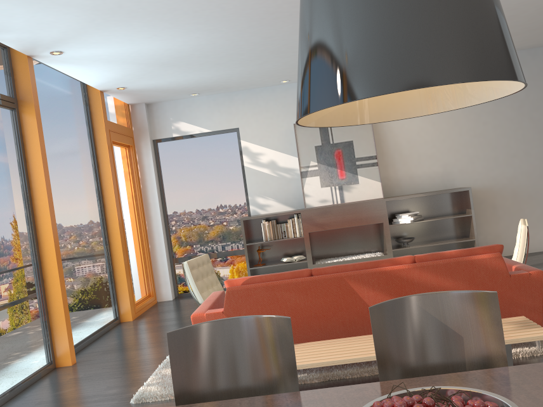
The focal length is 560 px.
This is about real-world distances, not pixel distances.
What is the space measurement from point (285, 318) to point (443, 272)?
2.24 metres

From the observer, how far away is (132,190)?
8.74 meters

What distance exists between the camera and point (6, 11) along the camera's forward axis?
4.47 m

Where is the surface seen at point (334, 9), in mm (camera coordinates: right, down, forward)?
(140, -429, 1244)

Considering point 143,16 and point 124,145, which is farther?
point 124,145

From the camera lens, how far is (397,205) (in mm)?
8666

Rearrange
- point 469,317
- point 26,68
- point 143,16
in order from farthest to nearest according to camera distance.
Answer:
1. point 26,68
2. point 143,16
3. point 469,317

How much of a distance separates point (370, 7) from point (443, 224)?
7862 millimetres

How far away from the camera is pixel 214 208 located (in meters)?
9.09

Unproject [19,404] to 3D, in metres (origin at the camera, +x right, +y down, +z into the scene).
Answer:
(-2.08, 1.66, 4.68)

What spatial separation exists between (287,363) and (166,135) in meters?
7.32

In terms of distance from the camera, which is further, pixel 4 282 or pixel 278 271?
pixel 278 271

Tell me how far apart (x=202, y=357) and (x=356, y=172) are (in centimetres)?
664

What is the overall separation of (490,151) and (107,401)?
6.77m

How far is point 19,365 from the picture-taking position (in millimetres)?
5119

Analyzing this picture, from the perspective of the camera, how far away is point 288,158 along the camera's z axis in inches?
351

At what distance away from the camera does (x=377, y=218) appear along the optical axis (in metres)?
8.16

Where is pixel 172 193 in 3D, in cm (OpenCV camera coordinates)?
(-160, -17, 912)

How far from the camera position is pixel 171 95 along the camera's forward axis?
8589 millimetres

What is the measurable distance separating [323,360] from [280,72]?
17.4 ft

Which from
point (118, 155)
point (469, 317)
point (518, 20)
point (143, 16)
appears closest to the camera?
point (469, 317)

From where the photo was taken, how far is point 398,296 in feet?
13.3
